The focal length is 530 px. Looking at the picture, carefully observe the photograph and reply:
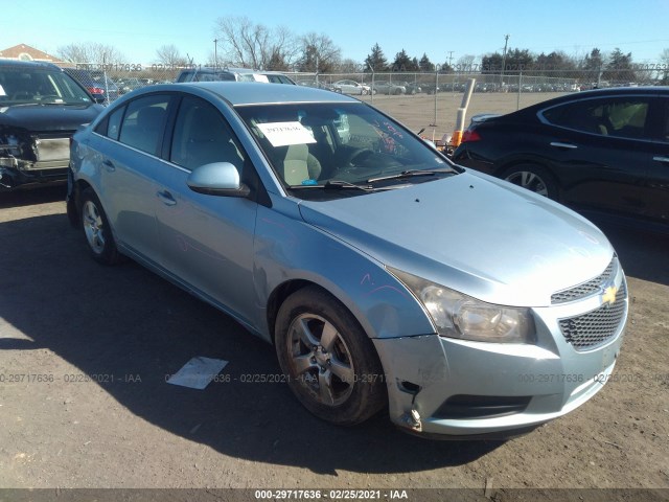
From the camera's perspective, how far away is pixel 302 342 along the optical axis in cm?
286

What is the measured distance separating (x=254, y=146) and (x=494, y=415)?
1.96m

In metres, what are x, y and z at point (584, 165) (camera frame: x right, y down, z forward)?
(2.58, -0.88, 5.49)

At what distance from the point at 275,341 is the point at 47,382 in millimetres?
1460

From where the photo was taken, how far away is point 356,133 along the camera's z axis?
3777 mm

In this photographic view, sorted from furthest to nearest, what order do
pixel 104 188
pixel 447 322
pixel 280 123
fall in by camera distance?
pixel 104 188, pixel 280 123, pixel 447 322

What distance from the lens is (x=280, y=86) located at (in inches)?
157

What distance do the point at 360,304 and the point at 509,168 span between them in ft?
14.3

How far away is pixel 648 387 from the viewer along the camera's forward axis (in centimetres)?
320

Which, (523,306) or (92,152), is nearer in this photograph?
(523,306)

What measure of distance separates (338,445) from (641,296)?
3.12 metres

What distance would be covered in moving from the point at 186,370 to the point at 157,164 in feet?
4.87

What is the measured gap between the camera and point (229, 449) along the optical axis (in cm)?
268

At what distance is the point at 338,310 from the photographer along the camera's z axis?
2.52m

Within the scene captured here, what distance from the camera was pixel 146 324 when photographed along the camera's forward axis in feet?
12.9

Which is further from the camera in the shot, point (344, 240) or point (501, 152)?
point (501, 152)

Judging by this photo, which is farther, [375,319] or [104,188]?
[104,188]

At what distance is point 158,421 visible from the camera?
2.88 m

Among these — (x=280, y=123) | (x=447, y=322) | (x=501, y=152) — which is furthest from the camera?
(x=501, y=152)

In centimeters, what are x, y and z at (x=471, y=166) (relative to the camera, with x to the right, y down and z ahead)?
(166, -101, 642)

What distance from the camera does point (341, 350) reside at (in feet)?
8.66

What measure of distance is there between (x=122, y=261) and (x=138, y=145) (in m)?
1.32

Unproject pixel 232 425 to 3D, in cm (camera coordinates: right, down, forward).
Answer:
(-55, 93, 286)
